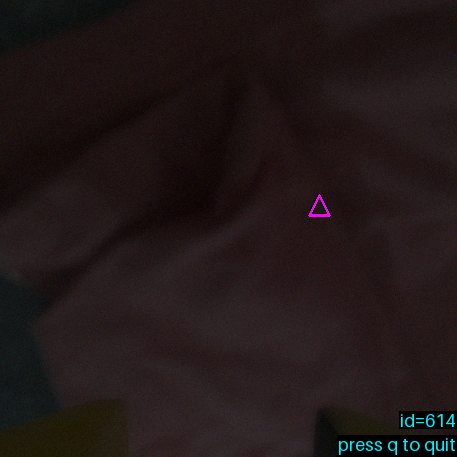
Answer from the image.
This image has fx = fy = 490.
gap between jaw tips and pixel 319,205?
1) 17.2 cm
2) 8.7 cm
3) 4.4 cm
2
